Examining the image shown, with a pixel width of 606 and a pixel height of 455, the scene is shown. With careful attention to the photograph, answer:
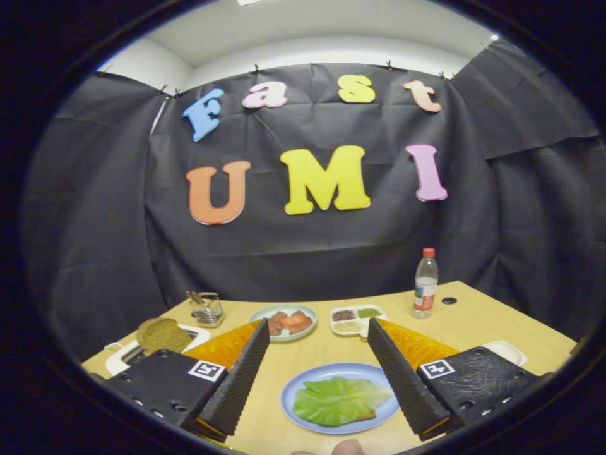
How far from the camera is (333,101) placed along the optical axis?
0.822 m

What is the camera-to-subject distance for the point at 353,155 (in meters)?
0.830

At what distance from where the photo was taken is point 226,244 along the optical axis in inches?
33.13

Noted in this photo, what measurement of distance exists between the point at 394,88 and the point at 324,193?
2.751ft

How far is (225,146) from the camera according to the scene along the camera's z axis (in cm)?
87.1

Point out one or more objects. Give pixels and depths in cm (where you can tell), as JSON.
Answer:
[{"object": "leafy greens", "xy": [339, 401]}, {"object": "light blue plate", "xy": [293, 390]}, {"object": "toaster", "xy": [119, 358]}, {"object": "bottle", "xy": [425, 282], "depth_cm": 44.8}, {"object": "table", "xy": [470, 321], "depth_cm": 34.2}]

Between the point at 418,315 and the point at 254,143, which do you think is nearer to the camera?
the point at 418,315

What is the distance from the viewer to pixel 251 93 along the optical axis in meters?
0.855

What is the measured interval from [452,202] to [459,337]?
2.458 feet

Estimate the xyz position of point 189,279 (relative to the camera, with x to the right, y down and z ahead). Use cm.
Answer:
(-55.6, 27.8, 84.3)

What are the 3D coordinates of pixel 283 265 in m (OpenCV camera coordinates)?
(-0.085, 0.181, 0.832)

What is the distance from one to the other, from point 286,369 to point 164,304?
0.809 m

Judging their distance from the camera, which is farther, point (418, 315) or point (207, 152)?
point (207, 152)

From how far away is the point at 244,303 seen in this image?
731 millimetres

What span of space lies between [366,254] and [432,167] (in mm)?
580

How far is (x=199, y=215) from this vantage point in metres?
0.848

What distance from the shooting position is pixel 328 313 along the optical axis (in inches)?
24.16
